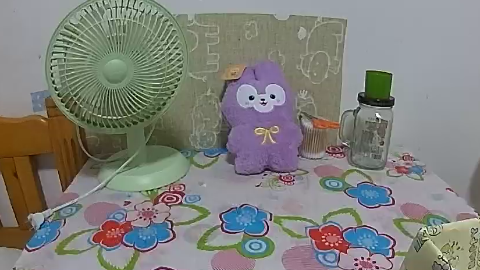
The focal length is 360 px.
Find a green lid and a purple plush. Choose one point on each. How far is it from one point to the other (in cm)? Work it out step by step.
Green lid: at (379, 85), depth ≈ 61.4 cm
Purple plush: at (263, 125), depth ≈ 62.6 cm
Gap across the image ≈ 22.4 cm
Depth gap = 62.6 - 61.4 = 1.2 cm
Straight-line distance = √(gap across the image² + depth gap²) = √(22.4² + 1.2²) = 22.4 cm
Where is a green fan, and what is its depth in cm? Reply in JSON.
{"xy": [119, 90], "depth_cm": 46.1}
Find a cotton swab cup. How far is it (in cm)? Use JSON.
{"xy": [314, 139], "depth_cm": 69.8}
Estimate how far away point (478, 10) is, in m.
0.698
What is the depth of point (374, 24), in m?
0.693
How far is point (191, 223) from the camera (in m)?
0.495
